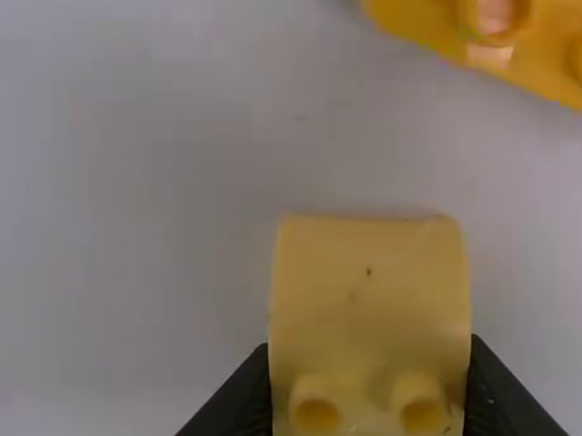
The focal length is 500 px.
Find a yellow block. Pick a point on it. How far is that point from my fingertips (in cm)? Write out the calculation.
Where the fingertips would meet: at (369, 366), depth ≈ 9.5 cm
Yellow block: at (371, 328), depth ≈ 7.4 cm
Forward = object depth - fingertip depth = 7.4 - 9.5 = -2.1 cm
Right of the fingertips ≈ 0.0 cm
Down from the fingertips ≈ -1.3 cm
Total distance = √(forward² + right² + down²) = √((-2.1)² + 0.0² + (-1.3)²) = 2.5 cm
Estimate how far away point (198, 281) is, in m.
0.095
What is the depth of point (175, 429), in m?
0.105
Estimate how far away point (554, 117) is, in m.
0.087
